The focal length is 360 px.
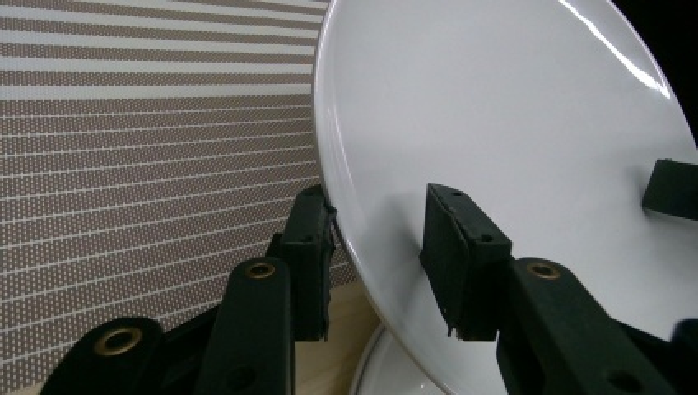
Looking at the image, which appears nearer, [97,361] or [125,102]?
[97,361]

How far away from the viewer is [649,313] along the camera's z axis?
0.463ft

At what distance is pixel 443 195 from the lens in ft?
0.30

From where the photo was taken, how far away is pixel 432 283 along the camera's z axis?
9.2 cm

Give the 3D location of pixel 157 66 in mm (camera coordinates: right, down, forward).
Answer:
(-132, -90, 244)

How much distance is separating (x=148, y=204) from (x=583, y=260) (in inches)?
8.37

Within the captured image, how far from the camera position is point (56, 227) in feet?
0.57

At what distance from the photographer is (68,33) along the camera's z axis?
23.0 cm

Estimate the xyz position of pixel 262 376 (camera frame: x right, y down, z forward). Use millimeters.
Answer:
(-11, 23, 47)

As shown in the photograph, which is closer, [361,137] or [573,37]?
[361,137]

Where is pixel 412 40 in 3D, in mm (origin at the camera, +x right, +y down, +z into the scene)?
(22, -54, 123)

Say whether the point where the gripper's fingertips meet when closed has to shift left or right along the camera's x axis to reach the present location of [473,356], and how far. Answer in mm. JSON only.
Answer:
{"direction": "right", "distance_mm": 22}

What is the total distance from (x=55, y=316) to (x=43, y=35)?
17.9cm

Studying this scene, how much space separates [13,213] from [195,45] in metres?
0.16

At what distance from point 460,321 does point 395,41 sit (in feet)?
0.29

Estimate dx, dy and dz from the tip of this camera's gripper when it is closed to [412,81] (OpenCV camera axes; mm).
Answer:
(12, -47, 7)

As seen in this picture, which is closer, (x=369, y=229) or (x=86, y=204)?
(x=369, y=229)

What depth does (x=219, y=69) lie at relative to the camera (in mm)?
264

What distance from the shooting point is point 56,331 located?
0.513 ft

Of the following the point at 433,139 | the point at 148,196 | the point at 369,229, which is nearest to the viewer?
the point at 369,229

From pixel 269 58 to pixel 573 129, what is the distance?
226 millimetres

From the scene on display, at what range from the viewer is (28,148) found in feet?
0.62

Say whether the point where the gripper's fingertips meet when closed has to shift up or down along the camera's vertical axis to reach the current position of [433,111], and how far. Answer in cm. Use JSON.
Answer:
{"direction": "up", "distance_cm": 3.8}

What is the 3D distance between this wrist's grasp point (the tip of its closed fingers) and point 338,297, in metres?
0.11

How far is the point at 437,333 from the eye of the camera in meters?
0.09

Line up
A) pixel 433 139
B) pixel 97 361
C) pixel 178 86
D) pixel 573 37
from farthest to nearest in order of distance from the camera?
pixel 178 86 > pixel 573 37 > pixel 433 139 > pixel 97 361

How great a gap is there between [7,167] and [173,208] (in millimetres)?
80
